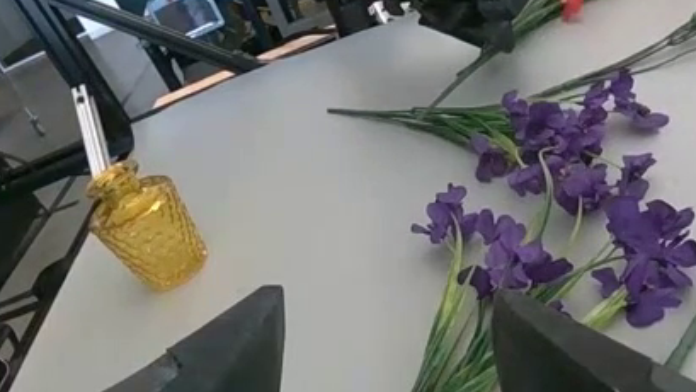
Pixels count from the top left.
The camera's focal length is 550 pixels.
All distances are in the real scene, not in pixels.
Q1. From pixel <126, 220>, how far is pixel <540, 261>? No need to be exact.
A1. 0.30 m

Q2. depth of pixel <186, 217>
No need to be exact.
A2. 0.45 m

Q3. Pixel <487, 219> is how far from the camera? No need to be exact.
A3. 0.32 m

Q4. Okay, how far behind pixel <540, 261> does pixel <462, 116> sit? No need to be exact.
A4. 0.18 m

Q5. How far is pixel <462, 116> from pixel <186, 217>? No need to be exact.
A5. 0.24 m

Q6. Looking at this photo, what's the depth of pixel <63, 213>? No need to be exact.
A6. 3.29 m

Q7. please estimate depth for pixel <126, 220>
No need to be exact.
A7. 0.42 m

